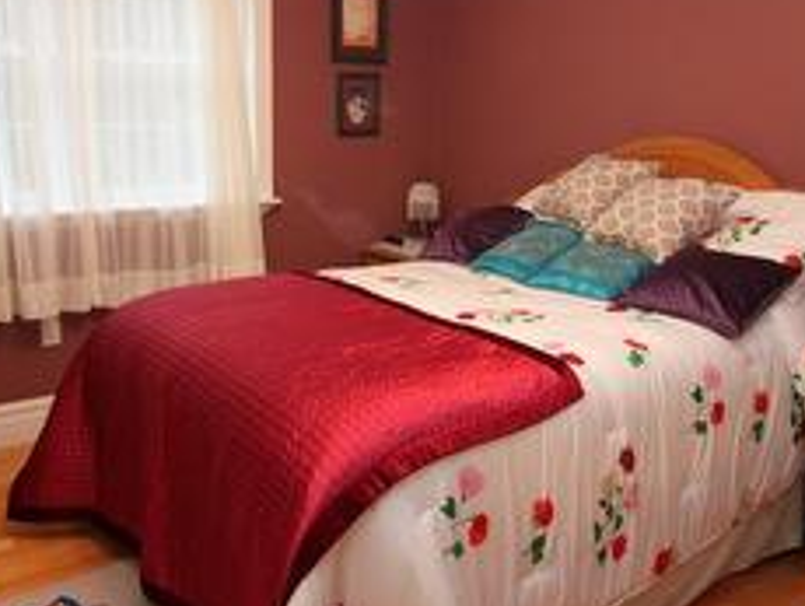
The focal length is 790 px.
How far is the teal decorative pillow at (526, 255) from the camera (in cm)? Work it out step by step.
Edge pixels: (470, 265), (581, 232)
True span ≈ 42.1 cm
Apparent span = √((581 − 470)² + (265 − 232)²) = 116 px
Depth = focal length × true span / apparent span = 790 × 42.1 / 116 = 286.7 cm
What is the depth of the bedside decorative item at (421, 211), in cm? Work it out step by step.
Edge pixels: (423, 180), (423, 237)
True span ≈ 28.9 cm
Apparent span = 237 − 180 = 57 px
Depth = focal length × true span / apparent span = 790 × 28.9 / 57 = 400.5 cm
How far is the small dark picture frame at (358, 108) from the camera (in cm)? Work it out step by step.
Edge pixels: (357, 70), (357, 137)
True span ≈ 33.2 cm
Apparent span = 137 − 70 = 67 px
Depth = focal length × true span / apparent span = 790 × 33.2 / 67 = 391.5 cm
